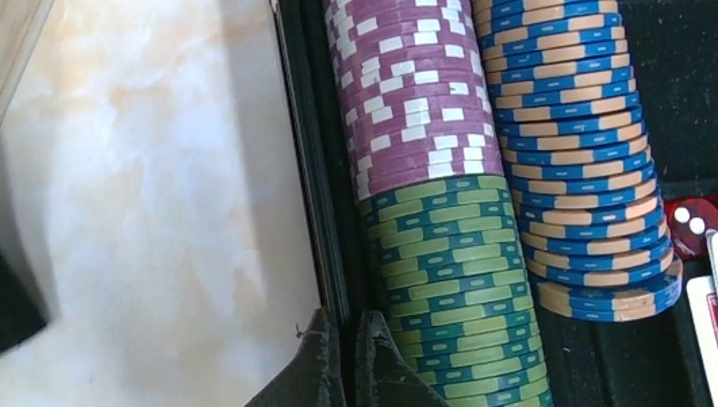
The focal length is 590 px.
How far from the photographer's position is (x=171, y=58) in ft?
0.60

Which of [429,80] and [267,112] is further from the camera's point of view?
[267,112]

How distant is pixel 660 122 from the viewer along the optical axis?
19.1 cm

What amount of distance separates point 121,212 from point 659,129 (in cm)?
17.0

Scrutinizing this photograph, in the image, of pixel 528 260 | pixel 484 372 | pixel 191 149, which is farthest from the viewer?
pixel 191 149

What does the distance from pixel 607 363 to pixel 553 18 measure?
0.10 m

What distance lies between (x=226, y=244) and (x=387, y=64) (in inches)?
2.82

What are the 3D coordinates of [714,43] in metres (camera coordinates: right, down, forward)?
(0.121, -0.054, 0.203)

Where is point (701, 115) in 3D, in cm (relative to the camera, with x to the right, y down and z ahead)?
(11.2, -2.9, 19.4)

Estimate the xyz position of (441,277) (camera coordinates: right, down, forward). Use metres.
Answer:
(0.019, 0.017, 0.134)

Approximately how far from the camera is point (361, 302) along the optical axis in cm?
14.1

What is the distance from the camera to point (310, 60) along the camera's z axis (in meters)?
0.16

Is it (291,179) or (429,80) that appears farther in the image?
(291,179)

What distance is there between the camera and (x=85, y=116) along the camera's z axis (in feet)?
0.58

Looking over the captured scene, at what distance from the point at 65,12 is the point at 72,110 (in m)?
0.03

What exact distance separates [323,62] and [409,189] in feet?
0.16

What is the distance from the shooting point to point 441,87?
143 mm

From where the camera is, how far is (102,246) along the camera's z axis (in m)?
0.17

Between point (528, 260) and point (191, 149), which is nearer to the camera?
point (528, 260)

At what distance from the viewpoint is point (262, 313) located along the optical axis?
0.17 metres

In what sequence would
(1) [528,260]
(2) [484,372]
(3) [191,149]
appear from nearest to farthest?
(2) [484,372]
(1) [528,260]
(3) [191,149]

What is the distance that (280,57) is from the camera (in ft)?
0.60
